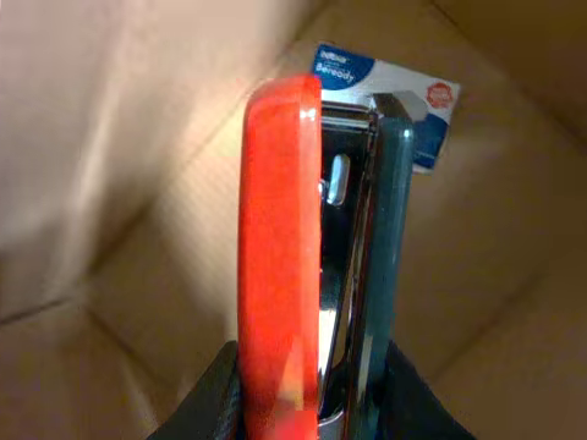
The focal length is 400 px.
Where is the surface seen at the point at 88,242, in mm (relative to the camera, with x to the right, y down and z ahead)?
(-74, 8, 147)

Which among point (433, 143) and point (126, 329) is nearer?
point (433, 143)

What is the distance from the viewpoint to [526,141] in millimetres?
144

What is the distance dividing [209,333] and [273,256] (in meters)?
0.115

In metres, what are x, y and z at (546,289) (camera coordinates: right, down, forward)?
(0.096, 0.026, 0.144)

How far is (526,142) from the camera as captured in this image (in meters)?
0.144

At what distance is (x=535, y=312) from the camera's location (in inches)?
5.72

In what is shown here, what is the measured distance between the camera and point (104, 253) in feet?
0.528

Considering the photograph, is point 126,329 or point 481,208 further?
point 126,329

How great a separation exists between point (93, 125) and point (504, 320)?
0.502 ft

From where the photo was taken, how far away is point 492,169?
0.479ft

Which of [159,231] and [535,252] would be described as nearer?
[535,252]

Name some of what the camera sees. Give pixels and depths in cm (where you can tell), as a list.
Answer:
- red stapler (284, 256): 6.0 cm
- small blue-and-white box (394, 91)

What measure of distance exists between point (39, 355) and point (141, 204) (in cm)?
6.2

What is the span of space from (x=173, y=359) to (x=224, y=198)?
0.070 metres

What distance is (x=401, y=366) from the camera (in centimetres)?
7.7

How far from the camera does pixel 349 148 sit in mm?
67

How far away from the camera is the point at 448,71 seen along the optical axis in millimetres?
147
